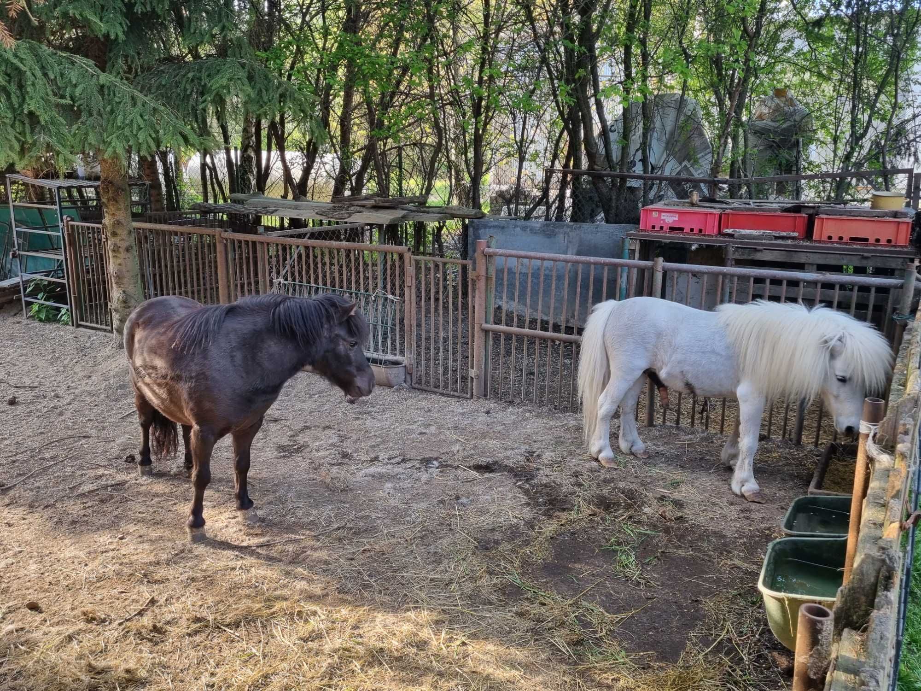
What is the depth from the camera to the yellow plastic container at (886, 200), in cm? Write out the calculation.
Edges: (870, 199), (905, 201)
Physical size parallel to the image plane ≈ 35.2 cm
Apparent size = sqrt((905 - 870)^2 + (201 - 199)^2) = 35 px
Focal length ≈ 710 px
Depth = focal length * physical size / apparent size = 710 * 35.2 / 35 = 714.1 cm
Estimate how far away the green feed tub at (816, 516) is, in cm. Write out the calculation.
Edges: (782, 520), (849, 521)
Physical size parallel to the image plane ≈ 36.7 cm
Apparent size = sqrt((849 - 782)^2 + (521 - 520)^2) = 67 px
Depth = focal length * physical size / apparent size = 710 * 36.7 / 67 = 388.9 cm
